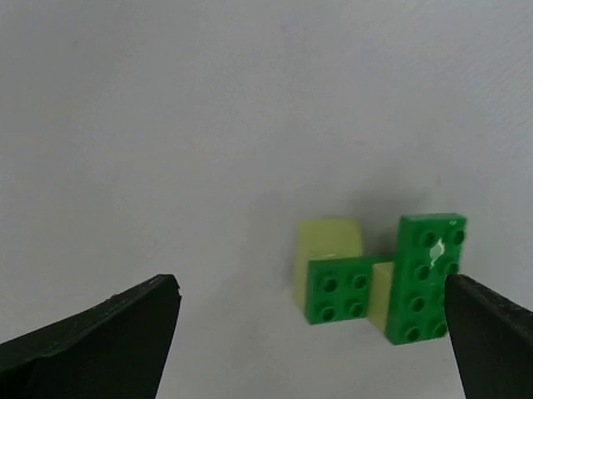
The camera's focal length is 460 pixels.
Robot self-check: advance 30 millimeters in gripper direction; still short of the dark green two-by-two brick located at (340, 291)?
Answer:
yes
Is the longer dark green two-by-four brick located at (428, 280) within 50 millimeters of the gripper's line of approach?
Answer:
no
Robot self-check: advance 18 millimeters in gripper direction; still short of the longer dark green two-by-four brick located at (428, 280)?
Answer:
yes
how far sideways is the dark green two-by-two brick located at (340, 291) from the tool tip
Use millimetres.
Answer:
13 millimeters to the right
